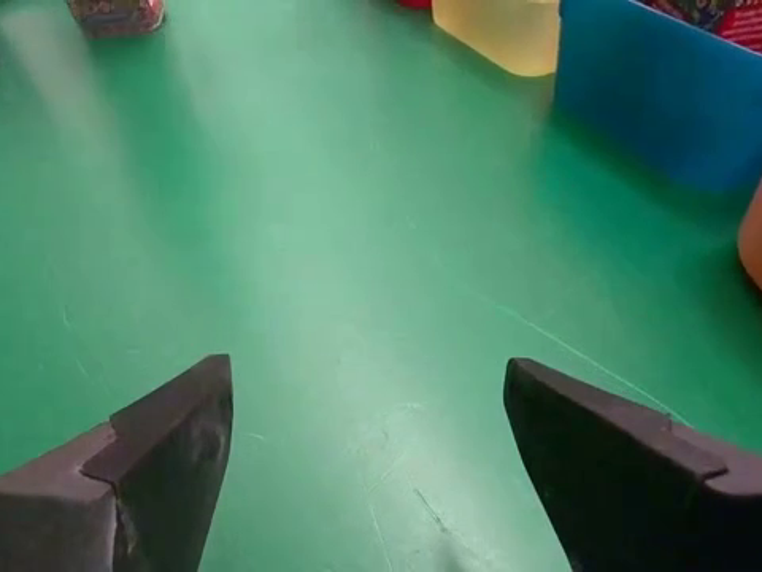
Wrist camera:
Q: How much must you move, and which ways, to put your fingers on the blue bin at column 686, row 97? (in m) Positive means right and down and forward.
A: [0.143, -0.056, 0.137]
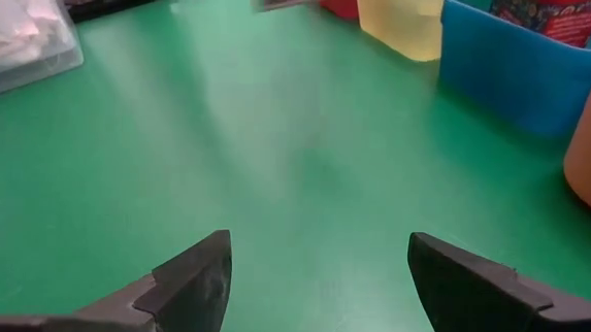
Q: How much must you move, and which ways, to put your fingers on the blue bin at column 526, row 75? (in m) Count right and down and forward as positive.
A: [0.143, -0.048, 0.134]
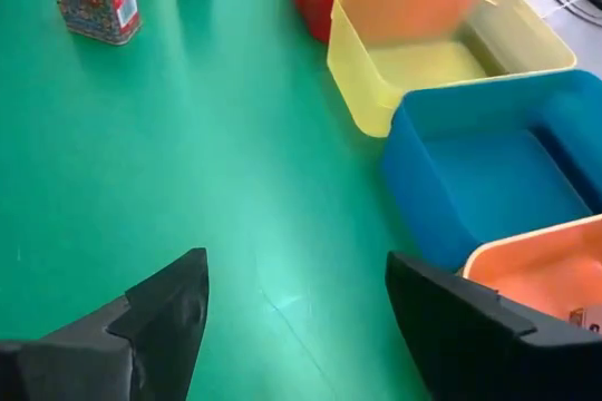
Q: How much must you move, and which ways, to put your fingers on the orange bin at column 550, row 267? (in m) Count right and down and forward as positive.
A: [0.205, 0.087, 0.143]
